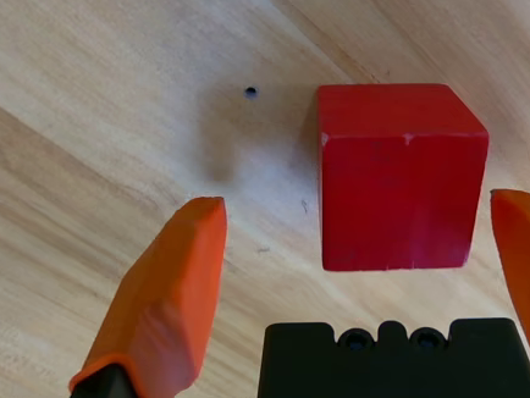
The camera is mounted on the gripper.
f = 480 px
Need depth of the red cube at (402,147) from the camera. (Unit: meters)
0.112 m.
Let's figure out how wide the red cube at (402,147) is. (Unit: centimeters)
3.9 cm.
